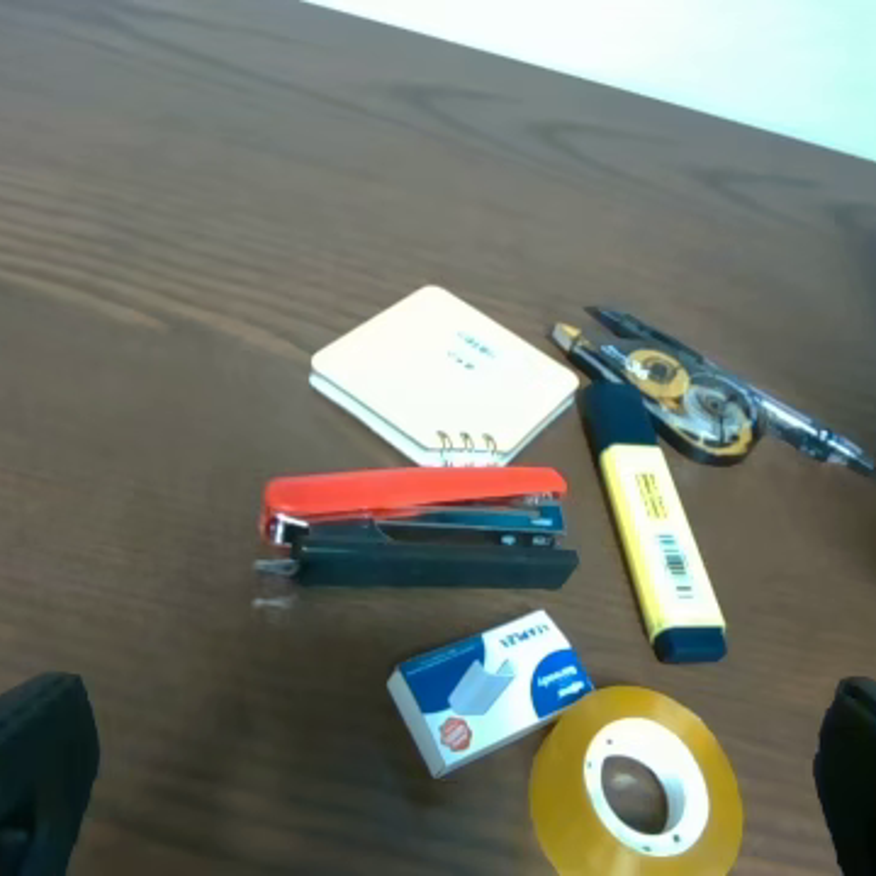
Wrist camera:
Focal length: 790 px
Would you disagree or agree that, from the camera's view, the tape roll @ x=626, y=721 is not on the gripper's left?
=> agree
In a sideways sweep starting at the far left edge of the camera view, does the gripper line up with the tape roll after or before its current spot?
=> after
